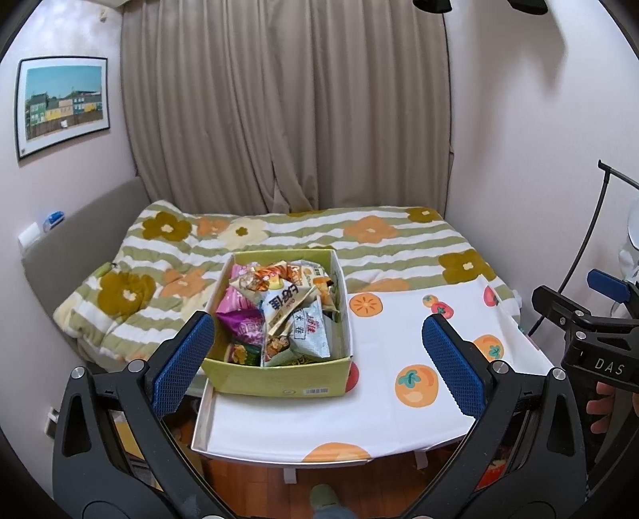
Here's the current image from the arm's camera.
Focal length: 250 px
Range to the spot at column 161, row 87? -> Maybe 1118 mm.
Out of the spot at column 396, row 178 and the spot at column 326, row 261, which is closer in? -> It's the spot at column 326, row 261.
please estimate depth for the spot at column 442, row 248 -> Depth: 1127 mm.
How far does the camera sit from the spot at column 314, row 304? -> Close to 441 mm.
